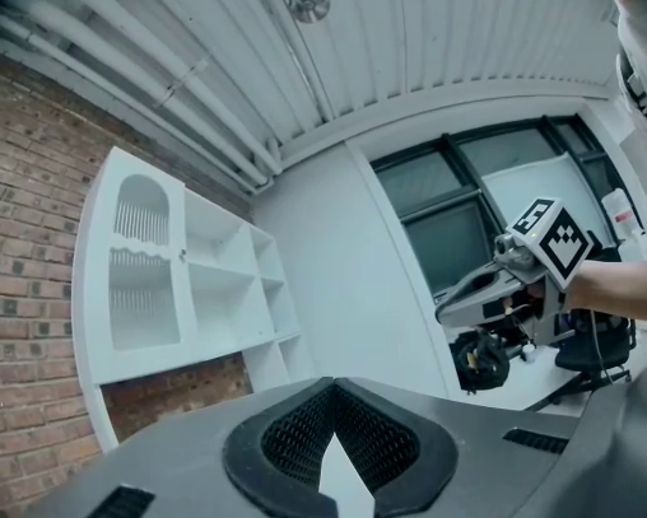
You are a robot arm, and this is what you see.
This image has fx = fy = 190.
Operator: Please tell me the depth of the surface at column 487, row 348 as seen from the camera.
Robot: ~108 centimeters
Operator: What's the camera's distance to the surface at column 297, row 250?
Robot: ~158 centimeters
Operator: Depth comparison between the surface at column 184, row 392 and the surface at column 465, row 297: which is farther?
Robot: the surface at column 184, row 392
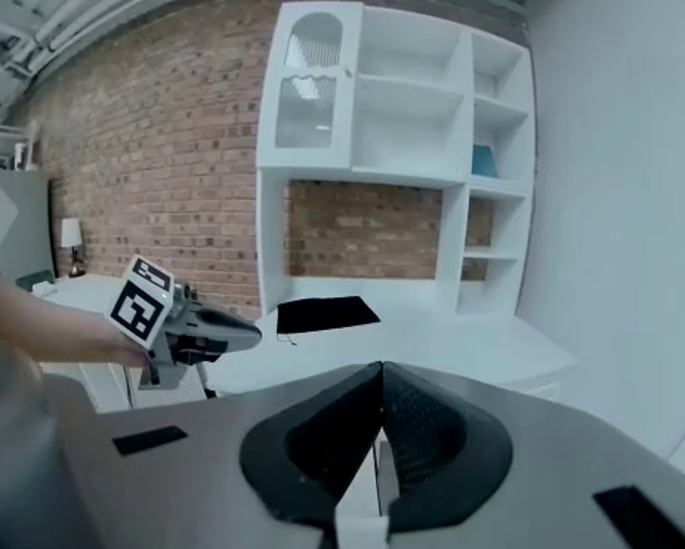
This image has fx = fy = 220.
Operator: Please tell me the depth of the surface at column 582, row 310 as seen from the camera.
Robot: ~62 centimeters
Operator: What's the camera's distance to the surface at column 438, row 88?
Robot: ~57 centimeters
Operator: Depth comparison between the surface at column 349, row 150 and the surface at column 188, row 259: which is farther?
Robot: the surface at column 188, row 259
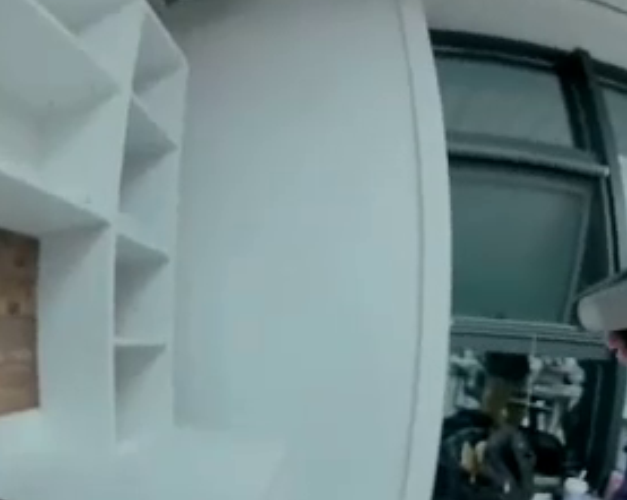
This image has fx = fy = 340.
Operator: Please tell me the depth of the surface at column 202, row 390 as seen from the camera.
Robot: ~114 centimeters
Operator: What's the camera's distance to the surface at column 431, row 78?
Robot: ~143 centimeters
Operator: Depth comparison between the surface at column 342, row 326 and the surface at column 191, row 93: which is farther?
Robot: the surface at column 191, row 93
